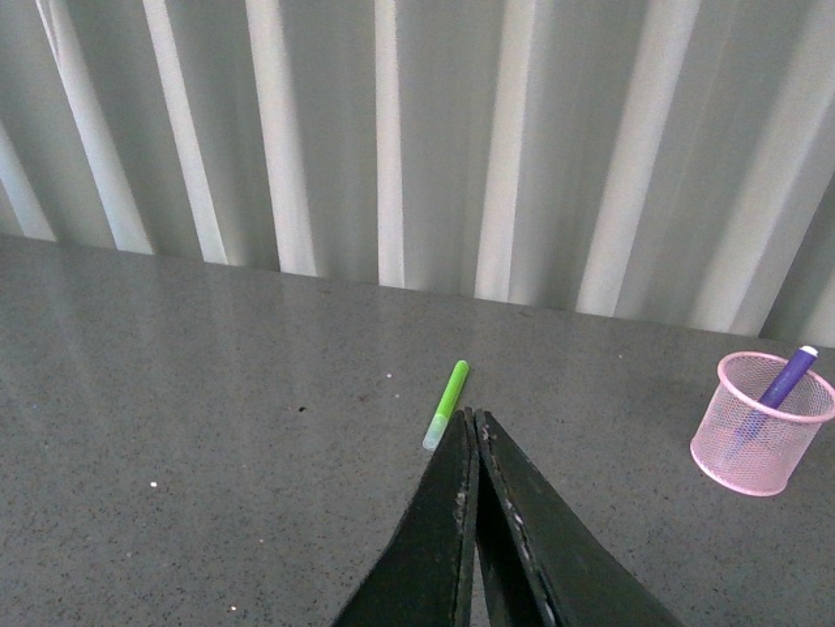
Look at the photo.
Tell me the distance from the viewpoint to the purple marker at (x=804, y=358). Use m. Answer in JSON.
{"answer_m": 0.439}

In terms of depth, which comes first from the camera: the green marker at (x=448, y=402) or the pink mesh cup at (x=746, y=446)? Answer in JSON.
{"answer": "pink mesh cup"}

